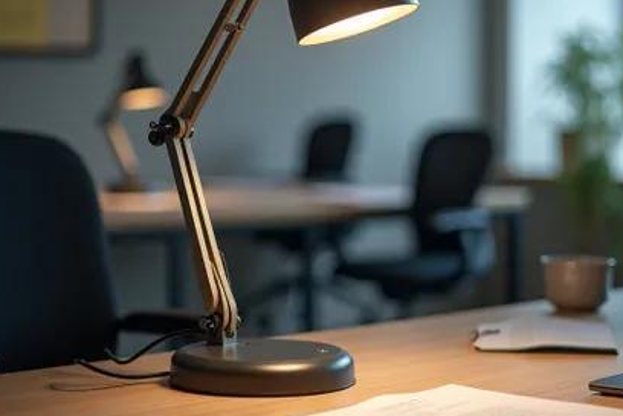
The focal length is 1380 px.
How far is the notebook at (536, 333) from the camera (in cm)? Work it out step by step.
Endpoints: (475, 333), (613, 335)
Actual size ≈ 18.2 cm
Size in the image = √((613 − 475)² + (335 − 333)²) = 138 px
Depth = focal length × actual size / size in the image = 1380 × 18.2 / 138 = 182.0 cm
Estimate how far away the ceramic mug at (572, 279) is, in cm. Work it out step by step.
Endpoints: (543, 278), (613, 278)
Actual size ≈ 10.6 cm
Size in the image = 613 − 543 = 70 px
Depth = focal length × actual size / size in the image = 1380 × 10.6 / 70 = 209.0 cm
